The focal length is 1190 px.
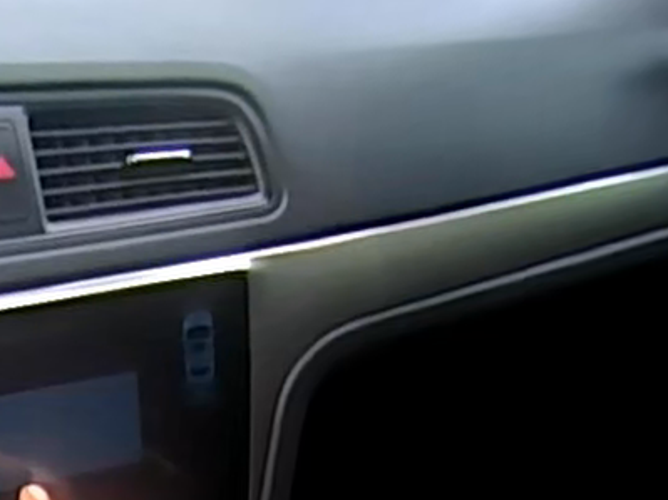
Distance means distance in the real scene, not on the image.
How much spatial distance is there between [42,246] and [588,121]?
0.382 meters

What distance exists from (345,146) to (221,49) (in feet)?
0.284

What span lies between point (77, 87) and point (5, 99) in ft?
0.130

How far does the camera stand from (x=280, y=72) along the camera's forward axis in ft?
2.124

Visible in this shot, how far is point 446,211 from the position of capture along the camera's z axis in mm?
719

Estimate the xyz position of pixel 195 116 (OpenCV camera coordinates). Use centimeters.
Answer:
(-7.5, -7.2, 63.2)

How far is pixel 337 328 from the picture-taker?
66.7cm

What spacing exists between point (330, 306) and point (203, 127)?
121mm

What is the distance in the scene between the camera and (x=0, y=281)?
57.1 cm

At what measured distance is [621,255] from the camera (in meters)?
0.844

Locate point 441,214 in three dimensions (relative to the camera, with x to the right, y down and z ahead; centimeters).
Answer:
(6.3, -2.1, 71.7)

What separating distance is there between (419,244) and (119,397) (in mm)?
200

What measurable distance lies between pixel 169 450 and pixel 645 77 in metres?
0.424

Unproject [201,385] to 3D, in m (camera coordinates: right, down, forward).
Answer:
(-0.070, 0.072, 0.626)

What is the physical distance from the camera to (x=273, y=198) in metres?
0.639

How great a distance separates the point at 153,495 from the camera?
64.8cm

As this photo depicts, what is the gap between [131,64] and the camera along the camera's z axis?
0.614 metres

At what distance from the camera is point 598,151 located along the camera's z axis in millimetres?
797
